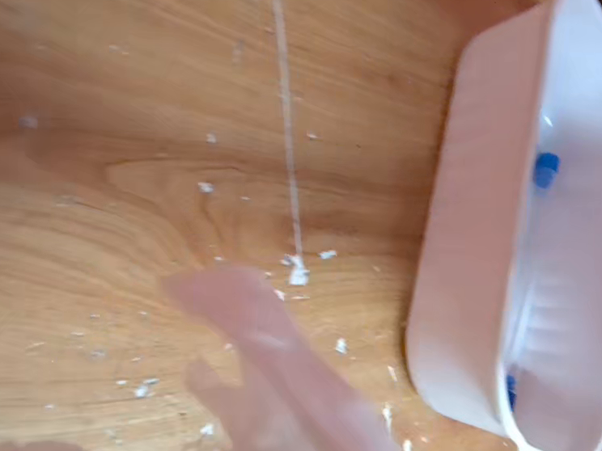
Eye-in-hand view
> From the camera, how far is the spot at pixel 542,318? Reply in plain English.
Close to 14.9 in.
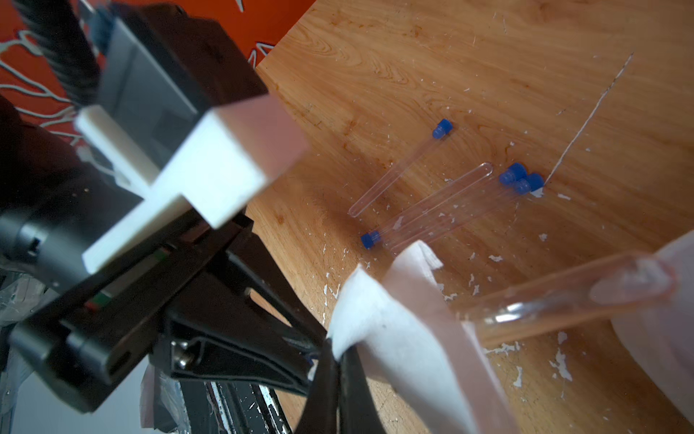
> From the camera, how far is the spot at pixel 464,300? Reply in plain English.
Close to 9.4 in.
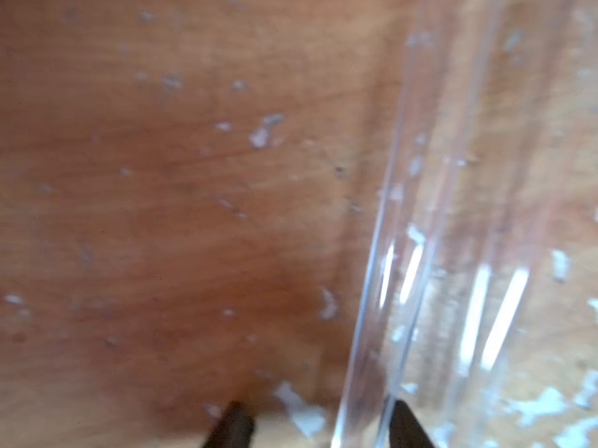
> From the camera, how far is the spot at pixel 509,139? Reply in plain English.
Close to 3.1 in.
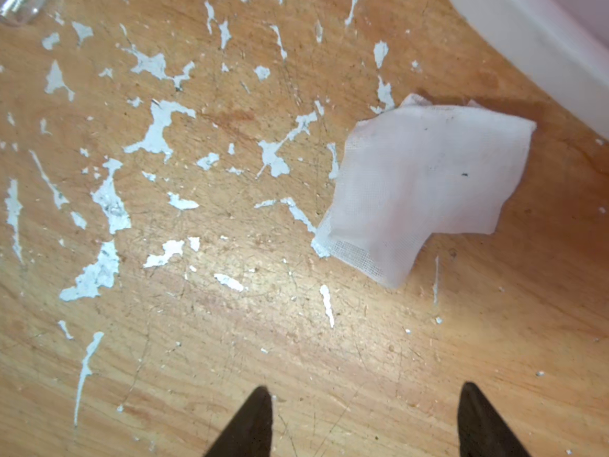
> From the camera, how far is the spot at pixel 70,234? Reply in plain English.
Close to 7.5 in.
